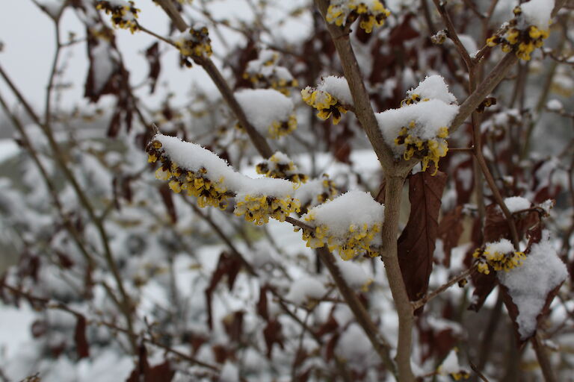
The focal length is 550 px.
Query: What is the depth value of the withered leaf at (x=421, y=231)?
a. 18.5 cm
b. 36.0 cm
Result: b.
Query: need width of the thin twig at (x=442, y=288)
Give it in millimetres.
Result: 4 mm.
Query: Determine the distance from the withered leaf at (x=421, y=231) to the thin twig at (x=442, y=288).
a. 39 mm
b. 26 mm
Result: a.
